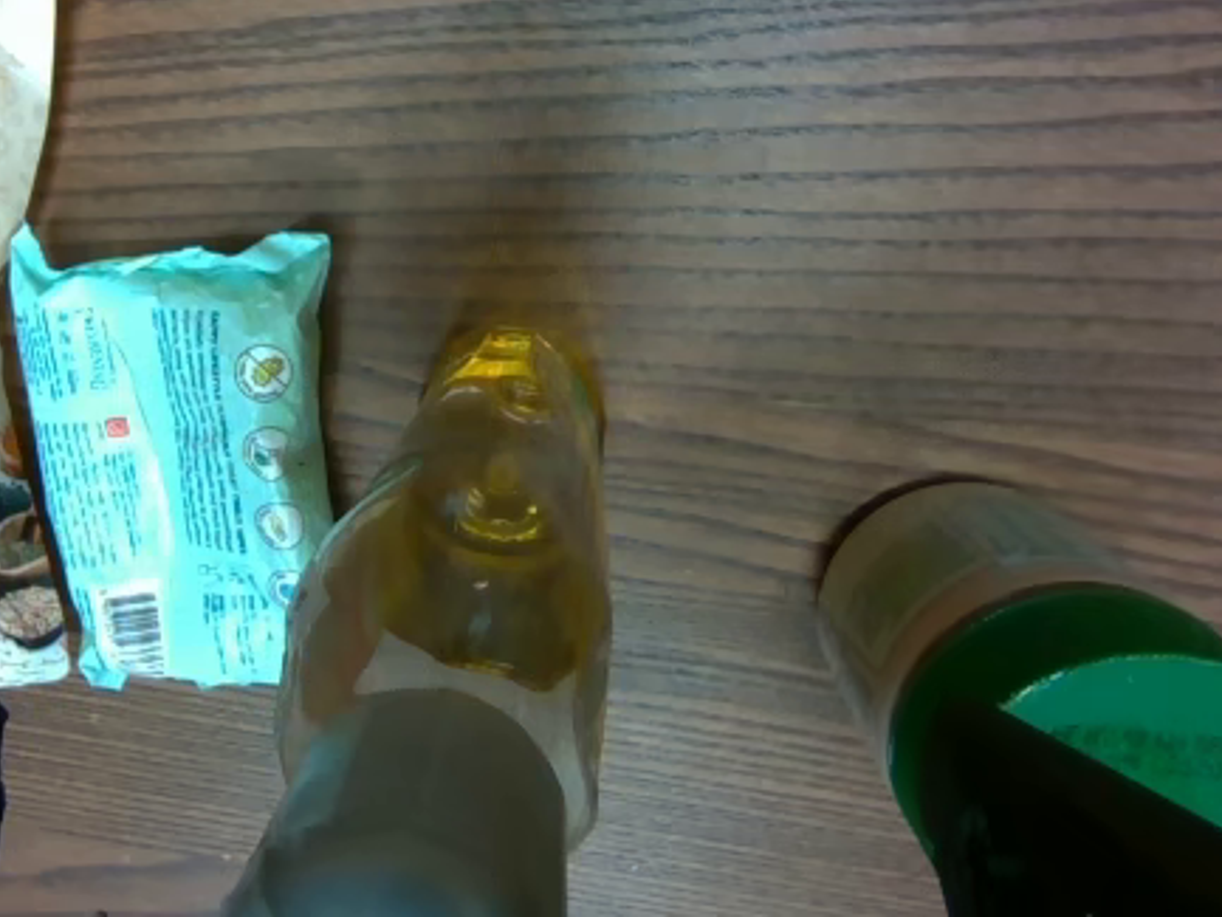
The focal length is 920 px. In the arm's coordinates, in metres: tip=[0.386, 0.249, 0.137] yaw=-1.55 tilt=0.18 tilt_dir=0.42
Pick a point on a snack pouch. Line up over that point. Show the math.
Snack pouch: pixel (173, 337)
Going straight down, the gripper lands at: (480, 740)
Error right in the picture ≈ -0.079 m
Error up in the picture ≈ 0.019 m
Picture right, in the arm's axes = (cos(yaw), sin(yaw)) = (cos(-1.55), sin(-1.55)) = (0.021, -1.000)
Picture up, in the arm's axes = (-sin(yaw), cos(yaw)) = (1.000, 0.021)
Move = error right × picture right + error up × picture up = -0.079 × (0.021, -1.000) + 0.019 × (1.000, 0.021) = (0.017, 0.079) m
Goal = tip + move = (0.386, 0.249) + (0.017, 0.079) = (0.403, 0.328) m
Distance to move = √(0.017² + 0.079²) = 0.081 m
Already lined up (within 0.02 m)? 0.081 ≥ 0.02, so no
